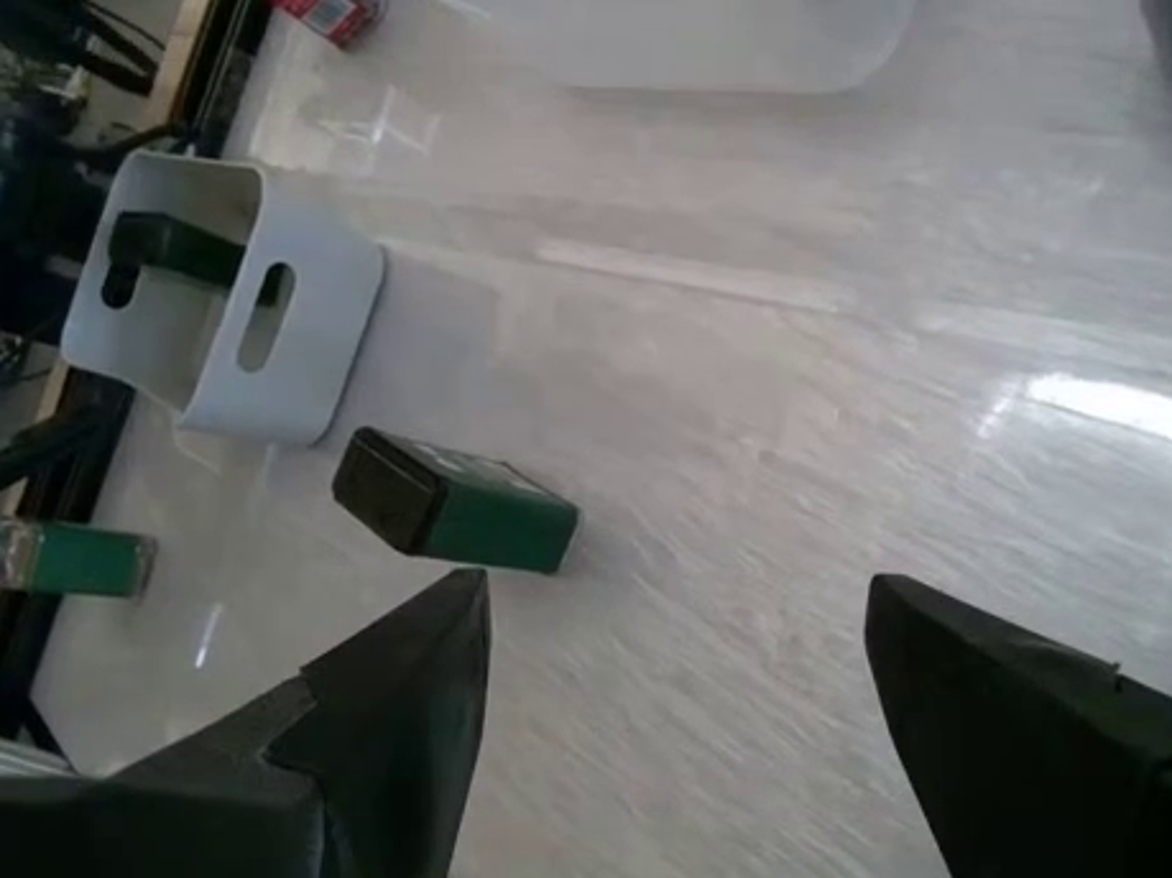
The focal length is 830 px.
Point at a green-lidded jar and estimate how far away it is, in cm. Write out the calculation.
Location: (39, 557)
Opposite edges: (44, 590), (50, 521)
Size in the image = sqrt((50 - 44)^2 + (590 - 521)^2) = 69 px
Physical size ≈ 4.3 cm
Distance from the camera = focal length * physical size / size in the image = 830 * 4.3 / 69 = 51.7 cm
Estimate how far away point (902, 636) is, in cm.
9.7
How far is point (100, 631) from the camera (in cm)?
60.1
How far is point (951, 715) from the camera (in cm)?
8.6
